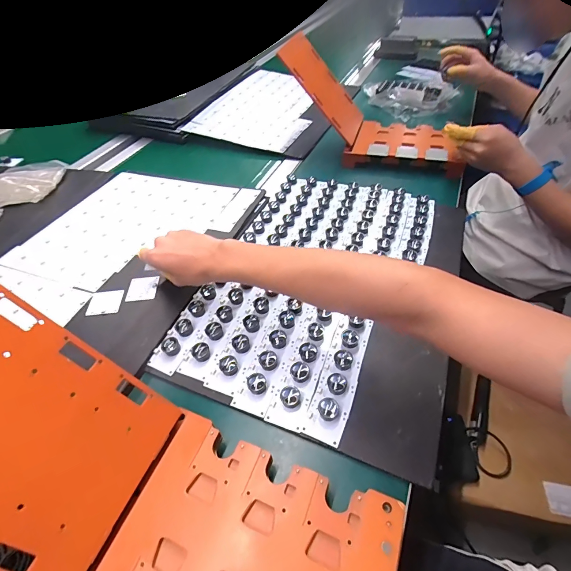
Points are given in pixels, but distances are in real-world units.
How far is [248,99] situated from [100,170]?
1.507ft

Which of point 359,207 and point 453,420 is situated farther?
point 453,420

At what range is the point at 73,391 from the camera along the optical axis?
293 mm

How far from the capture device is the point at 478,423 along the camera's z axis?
845 mm

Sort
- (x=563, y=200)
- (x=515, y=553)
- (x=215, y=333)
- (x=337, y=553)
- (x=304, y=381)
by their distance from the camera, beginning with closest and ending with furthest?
1. (x=337, y=553)
2. (x=304, y=381)
3. (x=215, y=333)
4. (x=563, y=200)
5. (x=515, y=553)

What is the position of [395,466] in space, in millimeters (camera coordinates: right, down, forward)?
(114, 187, 344)

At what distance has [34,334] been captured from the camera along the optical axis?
28.4 centimetres

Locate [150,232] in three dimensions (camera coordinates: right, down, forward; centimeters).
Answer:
(-24.8, -9.8, 61.3)

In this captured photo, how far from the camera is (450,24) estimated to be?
122.6 cm

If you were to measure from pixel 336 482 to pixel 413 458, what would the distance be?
84 mm

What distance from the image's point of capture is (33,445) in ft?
0.875

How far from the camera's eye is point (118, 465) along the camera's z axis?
303 millimetres

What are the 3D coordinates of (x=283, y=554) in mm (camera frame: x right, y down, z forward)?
(-2, 226, 279)

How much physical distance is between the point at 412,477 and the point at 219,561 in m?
0.195

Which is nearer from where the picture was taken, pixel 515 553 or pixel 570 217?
pixel 570 217

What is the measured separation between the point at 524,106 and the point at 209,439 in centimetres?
93.1

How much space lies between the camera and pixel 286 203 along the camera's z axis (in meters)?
0.649

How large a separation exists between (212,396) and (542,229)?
0.712 meters

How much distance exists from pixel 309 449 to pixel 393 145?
2.093 feet

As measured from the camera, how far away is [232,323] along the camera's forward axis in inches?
18.60

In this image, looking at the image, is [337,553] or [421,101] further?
[421,101]

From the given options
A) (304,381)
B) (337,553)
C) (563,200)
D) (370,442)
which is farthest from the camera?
(563,200)

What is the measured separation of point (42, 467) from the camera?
0.267 meters
